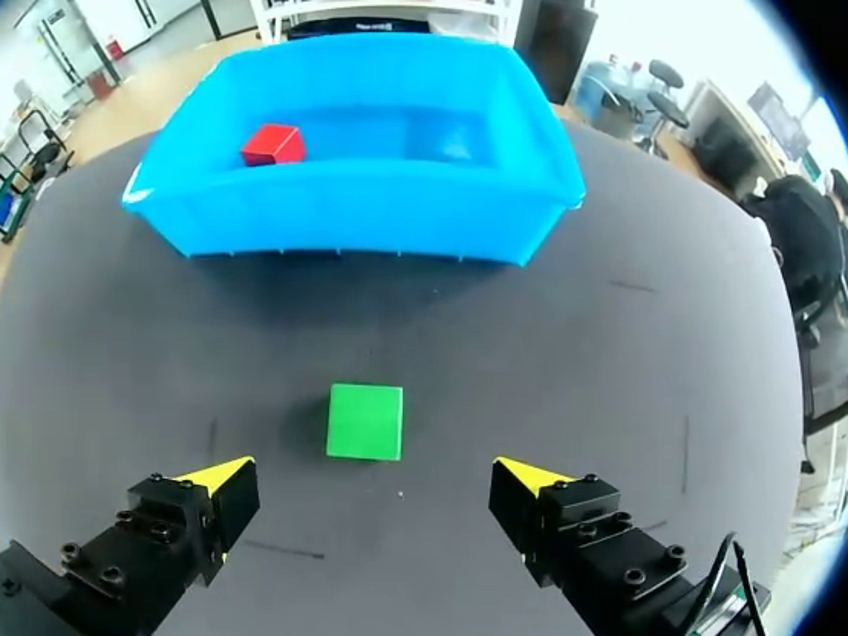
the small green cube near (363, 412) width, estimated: 2.9 centimeters
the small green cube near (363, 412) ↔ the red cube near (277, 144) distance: 17.0 centimeters
